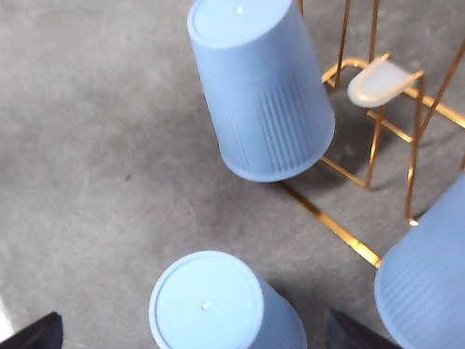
Report the horizontal and vertical correction that brings the gripper in line with the table cup. [centimeters] Format: JSON Positive means right and up. Answer: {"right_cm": 1.5, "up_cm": -4.1}
